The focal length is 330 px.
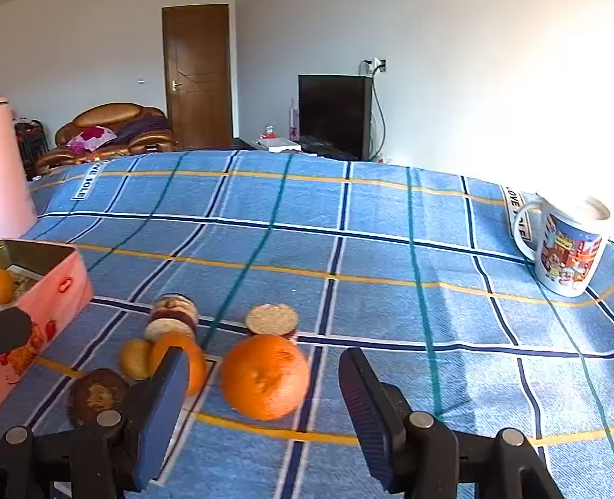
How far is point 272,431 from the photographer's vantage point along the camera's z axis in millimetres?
158

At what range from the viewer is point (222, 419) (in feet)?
0.53

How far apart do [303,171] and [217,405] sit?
1.015 ft

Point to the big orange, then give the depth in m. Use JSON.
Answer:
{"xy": [265, 377], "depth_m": 0.153}

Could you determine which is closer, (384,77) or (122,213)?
(122,213)

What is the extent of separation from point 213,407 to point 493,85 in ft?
4.35

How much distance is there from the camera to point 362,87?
144.5cm

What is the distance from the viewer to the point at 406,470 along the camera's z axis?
2.47 inches

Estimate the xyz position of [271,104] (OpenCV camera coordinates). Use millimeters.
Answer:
(-314, -1434, 3029)

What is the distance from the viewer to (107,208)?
0.40m

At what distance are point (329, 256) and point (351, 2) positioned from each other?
194.0cm

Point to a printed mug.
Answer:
(568,245)

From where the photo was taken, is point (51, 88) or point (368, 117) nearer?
point (368, 117)

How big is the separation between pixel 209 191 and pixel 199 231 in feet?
0.23

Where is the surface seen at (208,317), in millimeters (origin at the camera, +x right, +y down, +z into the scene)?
(-74, 51, 236)

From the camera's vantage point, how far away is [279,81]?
2756mm

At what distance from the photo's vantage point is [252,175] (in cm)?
41.1

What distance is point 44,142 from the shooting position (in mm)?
2883

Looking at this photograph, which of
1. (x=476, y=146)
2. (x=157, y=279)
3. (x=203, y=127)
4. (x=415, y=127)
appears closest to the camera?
(x=157, y=279)
